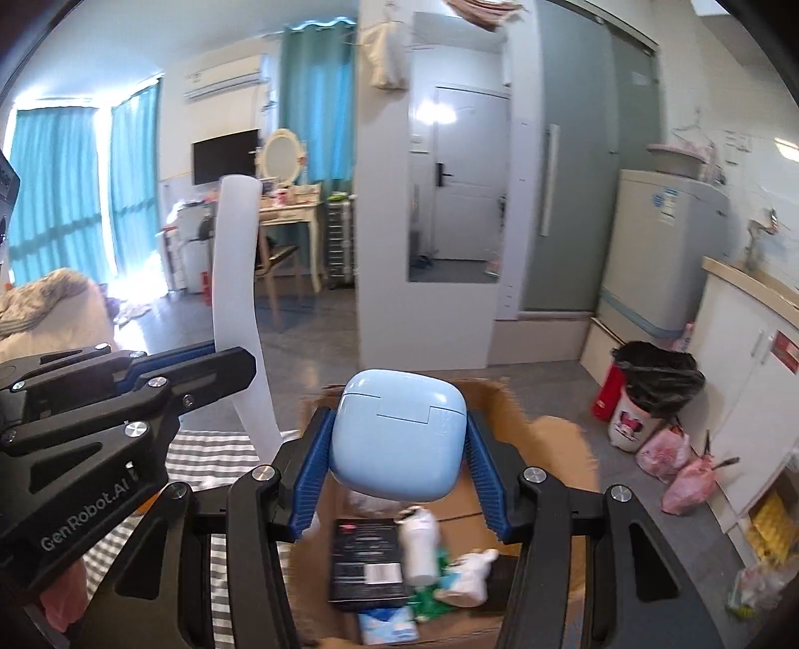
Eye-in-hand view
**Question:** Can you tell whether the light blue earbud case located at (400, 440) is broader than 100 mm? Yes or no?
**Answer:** No.

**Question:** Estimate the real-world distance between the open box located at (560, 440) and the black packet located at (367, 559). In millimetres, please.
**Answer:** About 236 mm.

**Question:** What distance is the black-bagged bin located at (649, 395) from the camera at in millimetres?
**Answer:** About 787 mm.

